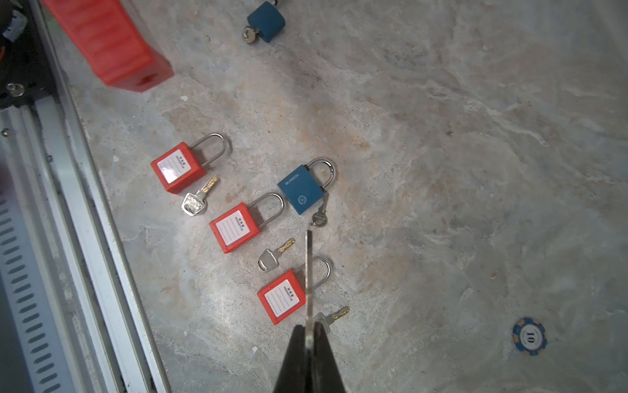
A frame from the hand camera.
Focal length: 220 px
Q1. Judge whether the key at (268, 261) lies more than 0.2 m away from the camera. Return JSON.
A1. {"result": true}

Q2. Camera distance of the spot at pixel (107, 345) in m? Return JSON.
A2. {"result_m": 0.255}

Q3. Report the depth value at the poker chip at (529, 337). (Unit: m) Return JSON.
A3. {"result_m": 0.268}

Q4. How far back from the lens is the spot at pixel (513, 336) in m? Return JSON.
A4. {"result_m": 0.268}

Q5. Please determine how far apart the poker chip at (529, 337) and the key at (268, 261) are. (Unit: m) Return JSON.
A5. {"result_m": 0.331}

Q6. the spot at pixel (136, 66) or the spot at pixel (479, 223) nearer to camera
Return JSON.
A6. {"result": "spot at pixel (136, 66)"}

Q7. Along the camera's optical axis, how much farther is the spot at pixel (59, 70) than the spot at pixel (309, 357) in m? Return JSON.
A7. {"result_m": 0.209}

